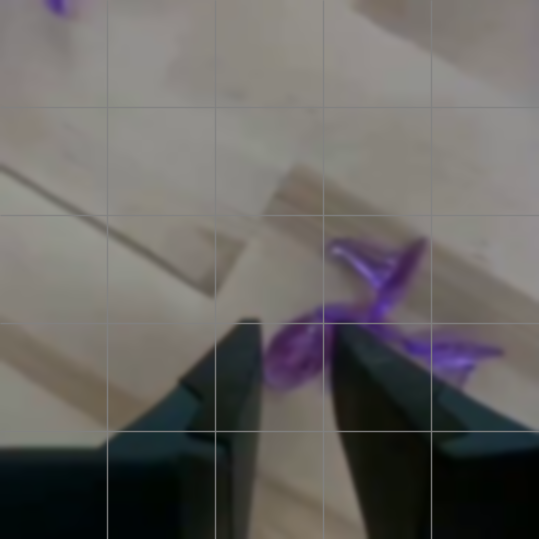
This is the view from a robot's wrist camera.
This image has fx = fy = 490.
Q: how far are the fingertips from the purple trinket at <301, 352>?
Approx. 2.1 cm.
